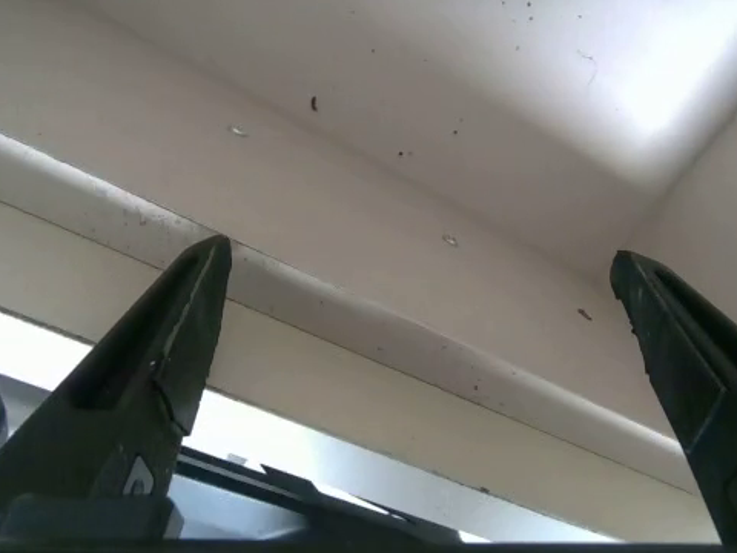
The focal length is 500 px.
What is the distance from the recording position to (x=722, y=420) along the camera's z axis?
0.280 feet

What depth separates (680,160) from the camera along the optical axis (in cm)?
24.1

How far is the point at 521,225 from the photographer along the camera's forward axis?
0.26m

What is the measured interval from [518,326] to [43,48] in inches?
7.52

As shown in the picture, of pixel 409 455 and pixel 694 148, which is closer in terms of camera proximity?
pixel 409 455

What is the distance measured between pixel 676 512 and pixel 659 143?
16.6 centimetres

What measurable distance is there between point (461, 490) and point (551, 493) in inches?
1.29

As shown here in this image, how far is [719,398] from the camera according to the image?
0.09 metres

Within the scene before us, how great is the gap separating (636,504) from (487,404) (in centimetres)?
6.0

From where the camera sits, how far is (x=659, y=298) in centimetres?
10.4

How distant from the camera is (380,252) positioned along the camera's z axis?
0.18 meters

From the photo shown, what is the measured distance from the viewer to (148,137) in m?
0.16

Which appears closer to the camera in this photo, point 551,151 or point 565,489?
point 565,489

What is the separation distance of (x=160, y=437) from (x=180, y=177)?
88 millimetres

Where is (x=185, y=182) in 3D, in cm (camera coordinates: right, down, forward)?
(-5.5, -2.9, 15.4)

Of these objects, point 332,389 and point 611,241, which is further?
point 611,241

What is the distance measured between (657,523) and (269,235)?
156 millimetres

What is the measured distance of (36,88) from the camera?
0.15m

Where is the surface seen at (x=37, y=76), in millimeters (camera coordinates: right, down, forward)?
(-102, -62, 159)

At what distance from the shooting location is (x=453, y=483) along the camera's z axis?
13.6 cm

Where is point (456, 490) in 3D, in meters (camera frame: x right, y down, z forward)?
(0.024, 0.059, 0.137)
